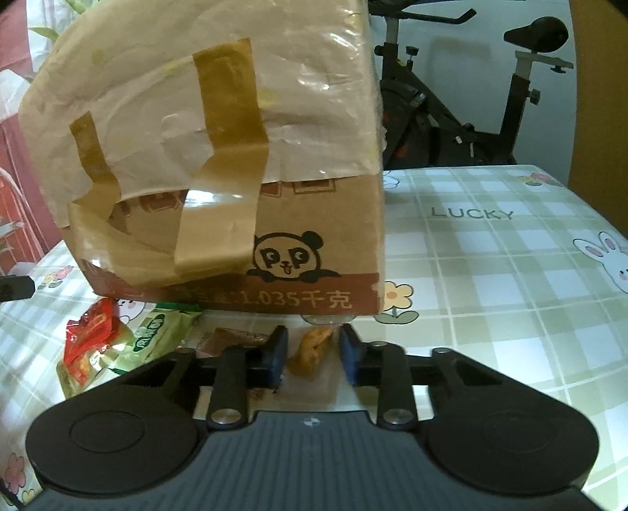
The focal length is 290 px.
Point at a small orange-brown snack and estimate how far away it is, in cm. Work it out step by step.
Location: (311, 347)
Endpoints: (296, 376), (326, 325)
Span in the image = √((326 - 296)² + (376 - 325)²) = 59 px
True span ≈ 3.3 cm
Depth = focal length · true span / span in the image = 290 · 3.3 / 59 = 16.2 cm
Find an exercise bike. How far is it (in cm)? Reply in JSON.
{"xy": [435, 105], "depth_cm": 94.0}
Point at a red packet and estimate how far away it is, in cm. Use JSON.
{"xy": [88, 340], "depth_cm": 18.3}
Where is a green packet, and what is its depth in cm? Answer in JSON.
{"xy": [156, 334], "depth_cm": 17.3}
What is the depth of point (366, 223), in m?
0.138
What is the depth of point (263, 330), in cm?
18.2
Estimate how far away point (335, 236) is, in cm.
14.5
